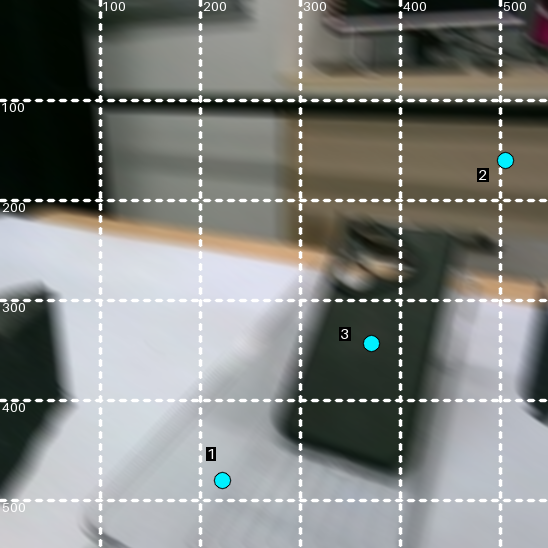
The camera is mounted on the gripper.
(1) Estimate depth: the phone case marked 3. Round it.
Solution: 12 inches.
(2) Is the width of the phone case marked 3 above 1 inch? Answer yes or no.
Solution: Yes.
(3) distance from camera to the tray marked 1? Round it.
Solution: 10 inches.
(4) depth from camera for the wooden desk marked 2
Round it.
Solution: 52 inches.
